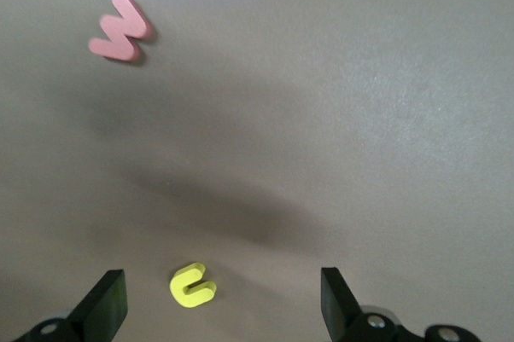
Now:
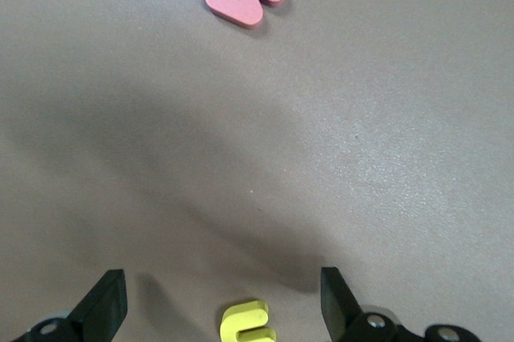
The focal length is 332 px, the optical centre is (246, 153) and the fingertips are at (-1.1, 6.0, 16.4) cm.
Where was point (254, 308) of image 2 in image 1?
[192, 268]
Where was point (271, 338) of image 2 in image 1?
[209, 288]
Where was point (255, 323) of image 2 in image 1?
[194, 279]
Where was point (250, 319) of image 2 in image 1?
[190, 277]
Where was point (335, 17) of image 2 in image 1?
[194, 34]
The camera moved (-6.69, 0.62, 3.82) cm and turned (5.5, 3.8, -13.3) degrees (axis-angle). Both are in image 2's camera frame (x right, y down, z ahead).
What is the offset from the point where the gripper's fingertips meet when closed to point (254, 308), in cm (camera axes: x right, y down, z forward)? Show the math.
In image 1: (192, 268)
Lens distortion: small
With the camera's turn undone = (192, 268) rotated by (-5.5, -3.8, 13.3) degrees = (136, 288)
Disparity in x = 136 - 254 = -118 px
Pixels from centre = 136 - 246 = -110 px
Depth = (focal length · move right - pixels from centre · move ahead) / disparity = (332 · (-6.69) - (-110) · 3.82) / (-118) = (-2221.08 - (-420.2)) / (-118) = -1800.88 / (-118) = 15.3 cm
Right of the camera = (x - centre x) · depth / focal length = (254 - 246) · 15.3 / 332 = 0.4 cm
Down from the camera = (y - centre y) · depth / focal length = (308 - 153) · 15.3 / 332 = 7.1 cm
From the fingertips = (right, down, depth) - fingertips = (0.4, 7.1, 15.3) - (-1.1, 6.0, 16.4) = (1.5, 1.1, -1.1) cm
Between the fingers? maybe
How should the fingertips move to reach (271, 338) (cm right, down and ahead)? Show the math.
In image 1: (209, 288)
Lens distortion: small
With the camera's turn undone = (209, 288) rotated by (-5.5, -3.8, 13.3) degrees = (149, 313)
Disparity in x = 149 - 271 = -122 px
Pixels from centre = 149 - 246 = -97 px
Depth = (focal length · move right - pixels from centre · move ahead) / disparity = (332 · (-6.69) - (-97) · 3.82) / (-122) = (-2221.08 - (-370.54)) / (-122) = -1850.54 / (-122) = 15.2 cm
Right of the camera = (x - centre x) · depth / focal length = (271 - 246) · 15.2 / 332 = 1.1 cm
Down from the camera = (y - centre y) · depth / focal length = (338 - 153) · 15.2 / 332 = 8.5 cm
From the fingertips = (right, down, depth) - fingertips = (1.1, 8.5, 15.2) - (-1.1, 6.0, 16.4) = (2.2, 2.5, -1.2) cm
Between the fingers? no
